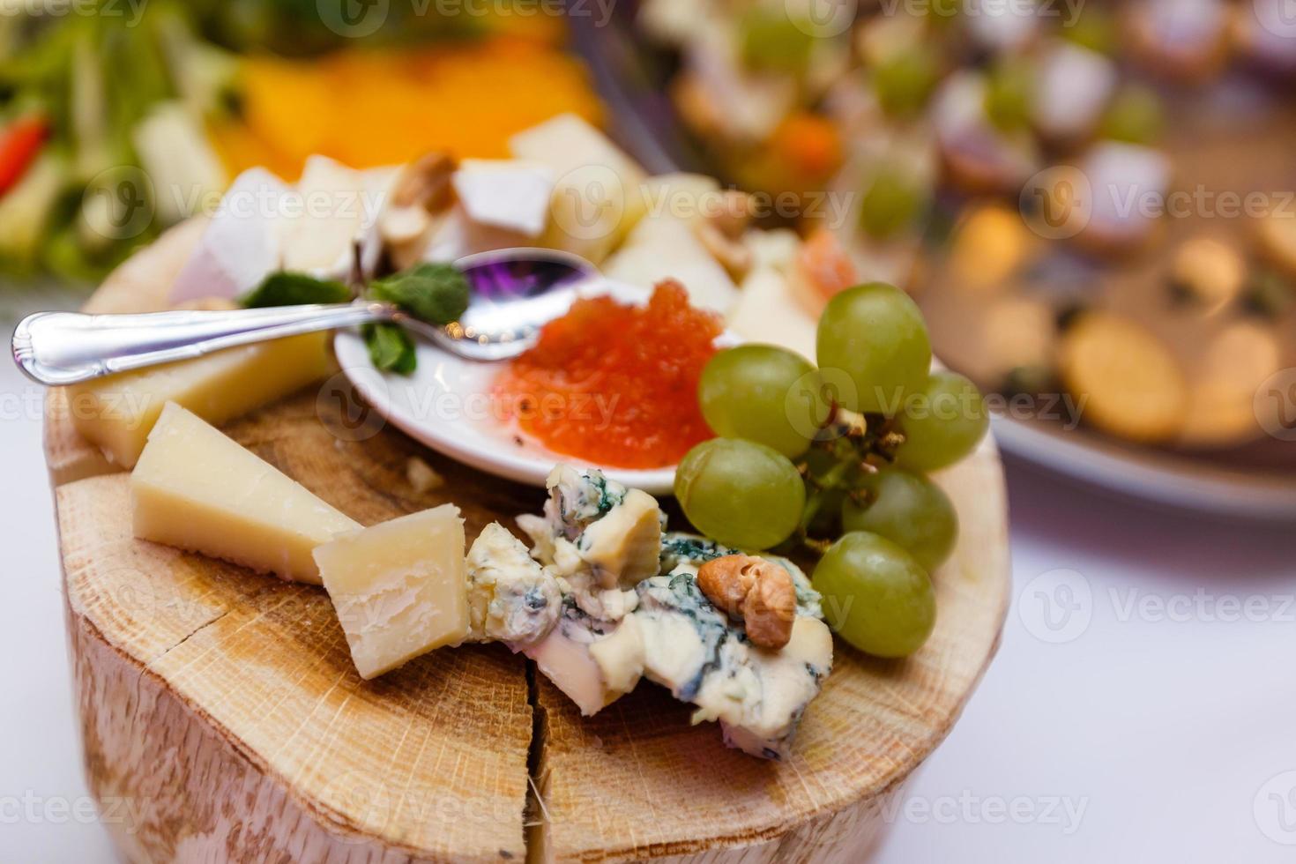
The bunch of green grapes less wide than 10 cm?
Yes.
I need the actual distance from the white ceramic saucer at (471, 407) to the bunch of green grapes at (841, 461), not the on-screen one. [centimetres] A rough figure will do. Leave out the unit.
9
